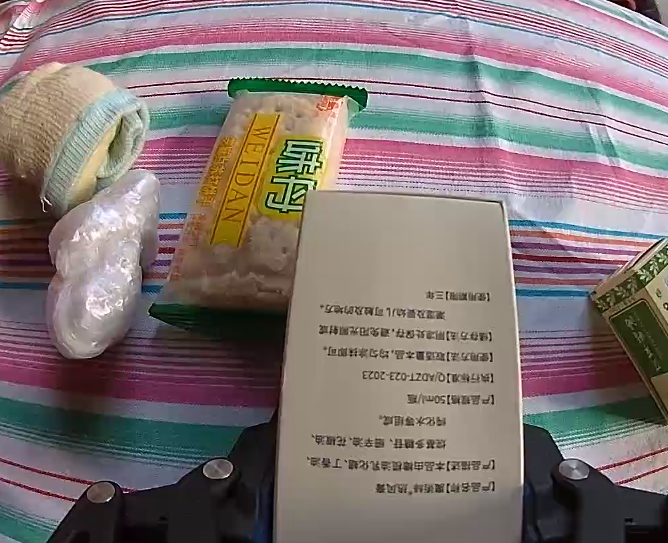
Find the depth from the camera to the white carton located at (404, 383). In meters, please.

0.080

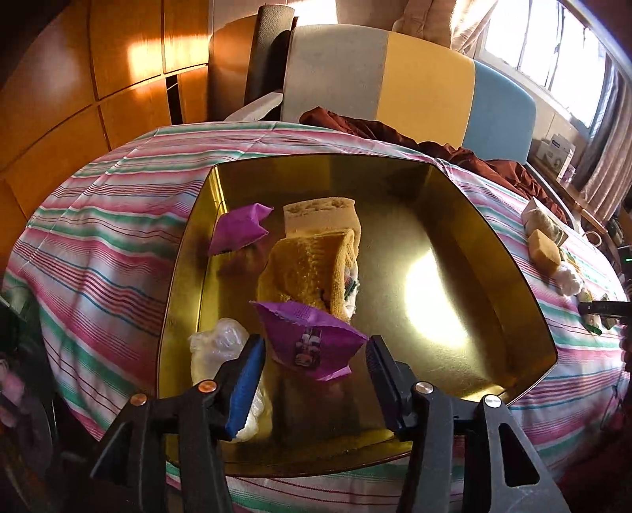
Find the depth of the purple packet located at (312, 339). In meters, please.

0.112

